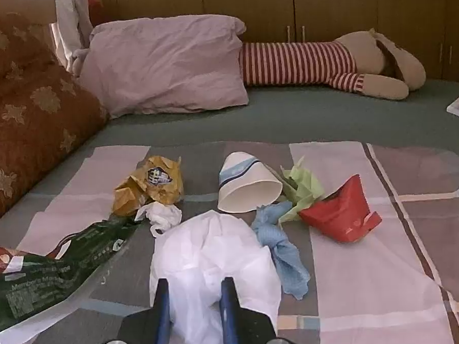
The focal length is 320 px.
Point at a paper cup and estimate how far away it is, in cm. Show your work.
Position in the image: (246, 183)
Endpoints: (218, 181), (282, 185)
Size in the image = √((282 − 218)² + (185 − 181)²) = 64 px
True size ≈ 8.9 cm
Depth = focal length × true size ÷ size in the image = 320 × 8.9 ÷ 64 = 44.5 cm
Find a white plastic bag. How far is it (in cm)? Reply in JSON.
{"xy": [213, 255], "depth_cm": 13.7}
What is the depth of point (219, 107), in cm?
78.3
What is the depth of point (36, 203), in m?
0.51
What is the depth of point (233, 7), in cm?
111.4
